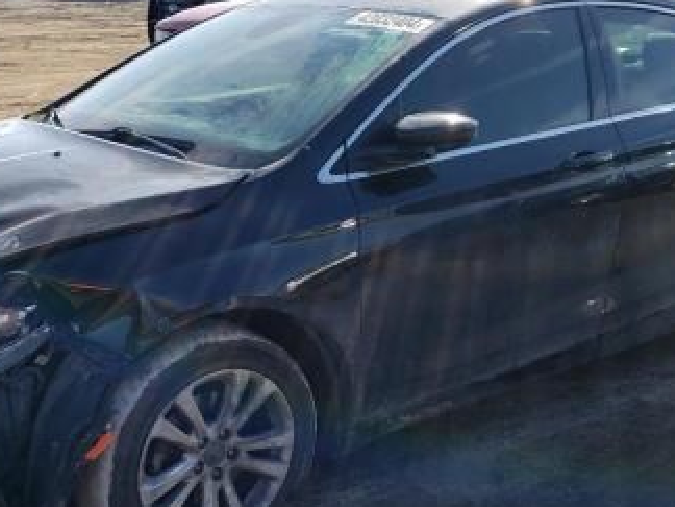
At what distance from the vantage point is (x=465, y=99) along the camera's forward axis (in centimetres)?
381

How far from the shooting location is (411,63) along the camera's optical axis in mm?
3681

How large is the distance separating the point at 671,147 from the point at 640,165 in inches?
8.8

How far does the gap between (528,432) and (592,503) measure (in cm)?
54

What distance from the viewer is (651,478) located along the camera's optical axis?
12.8 feet

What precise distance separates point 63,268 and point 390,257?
3.51 ft

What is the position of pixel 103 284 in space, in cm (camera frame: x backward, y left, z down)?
(-291, 63, 8)

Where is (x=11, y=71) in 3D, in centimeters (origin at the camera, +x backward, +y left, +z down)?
(-1739, 522, -290)

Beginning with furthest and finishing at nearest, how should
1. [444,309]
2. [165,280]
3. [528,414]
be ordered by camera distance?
[528,414] > [444,309] > [165,280]

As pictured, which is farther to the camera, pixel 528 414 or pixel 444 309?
pixel 528 414

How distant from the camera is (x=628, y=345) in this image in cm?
441

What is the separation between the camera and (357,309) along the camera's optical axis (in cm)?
342

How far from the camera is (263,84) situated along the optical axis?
388 cm

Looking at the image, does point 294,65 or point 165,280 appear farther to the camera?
point 294,65

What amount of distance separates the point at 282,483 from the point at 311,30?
1.72 m

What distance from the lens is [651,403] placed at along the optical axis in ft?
14.8

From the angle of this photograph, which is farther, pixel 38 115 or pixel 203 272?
pixel 38 115

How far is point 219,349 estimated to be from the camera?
10.2 feet

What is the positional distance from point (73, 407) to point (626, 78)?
260 centimetres

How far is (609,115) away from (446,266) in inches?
41.8

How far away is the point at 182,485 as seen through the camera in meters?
3.17

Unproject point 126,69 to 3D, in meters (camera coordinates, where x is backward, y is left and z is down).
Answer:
(-4.61, 0.89, -0.77)

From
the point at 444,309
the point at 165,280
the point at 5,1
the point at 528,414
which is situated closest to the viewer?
the point at 165,280
